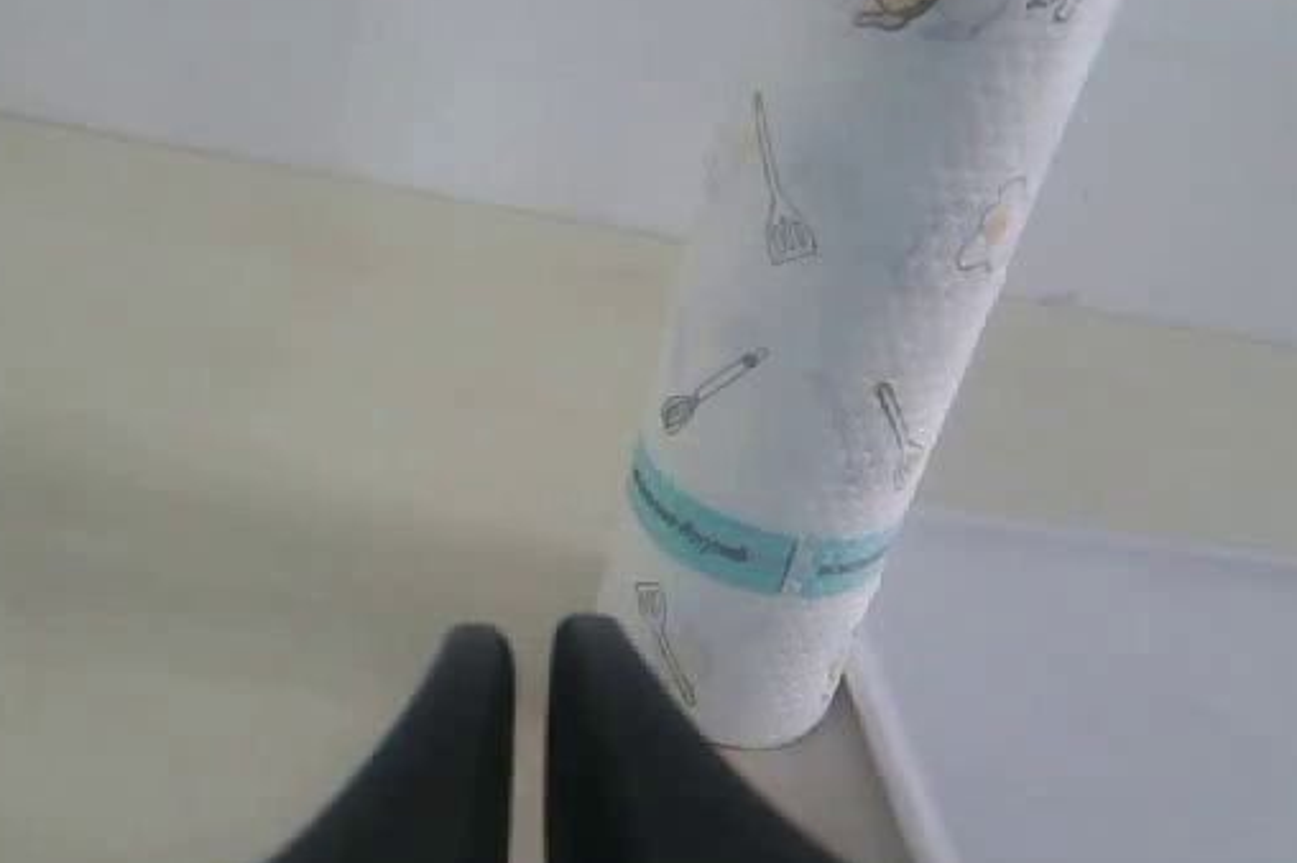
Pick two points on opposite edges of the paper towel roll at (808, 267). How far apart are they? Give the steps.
Real size ≈ 7.4 cm
Endpoints: (697, 222), (976, 337)
Size in the image = √((976 - 697)² + (337 - 222)²) = 302 px
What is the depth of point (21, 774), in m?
0.321
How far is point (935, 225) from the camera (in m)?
0.286
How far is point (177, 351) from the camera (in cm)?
50.3
